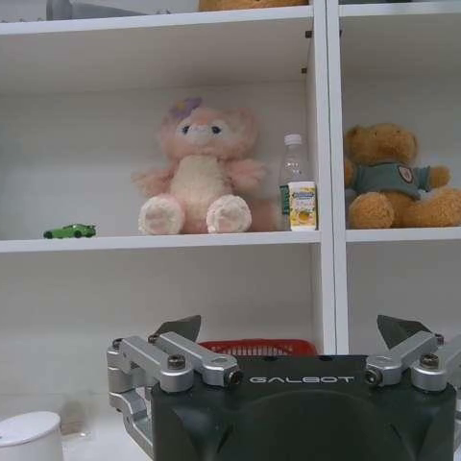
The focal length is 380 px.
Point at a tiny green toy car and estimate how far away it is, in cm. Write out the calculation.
Location: (78, 230)
Endpoints: (45, 232), (95, 230)
Span in the image = sqrt((95 - 45)**2 + (232 - 230)**2) = 50 px
Actual span ~ 8.2 cm
Distance = focal length * actual span / span in the image = 380 * 8.2 / 50 = 62.3 cm
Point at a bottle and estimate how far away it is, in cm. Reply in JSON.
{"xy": [295, 167], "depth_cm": 68.8}
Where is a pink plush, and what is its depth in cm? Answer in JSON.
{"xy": [207, 143], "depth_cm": 69.6}
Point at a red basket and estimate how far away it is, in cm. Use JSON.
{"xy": [242, 346], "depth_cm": 80.4}
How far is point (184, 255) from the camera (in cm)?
82.0
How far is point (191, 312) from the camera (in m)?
0.820
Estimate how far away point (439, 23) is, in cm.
59.8
